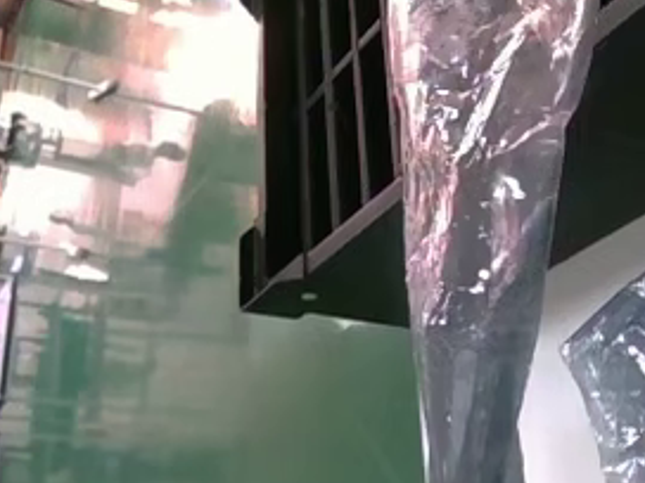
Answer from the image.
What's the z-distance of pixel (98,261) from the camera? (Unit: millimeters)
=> ~5581 millimeters
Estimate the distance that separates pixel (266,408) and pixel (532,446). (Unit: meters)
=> ~2.745 meters
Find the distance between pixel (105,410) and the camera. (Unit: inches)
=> ~194.6 inches
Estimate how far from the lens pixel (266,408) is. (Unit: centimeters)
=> ~328.2 centimeters
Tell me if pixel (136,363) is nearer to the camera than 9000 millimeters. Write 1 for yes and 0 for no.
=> 1
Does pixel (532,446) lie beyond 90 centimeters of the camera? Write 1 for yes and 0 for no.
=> 0
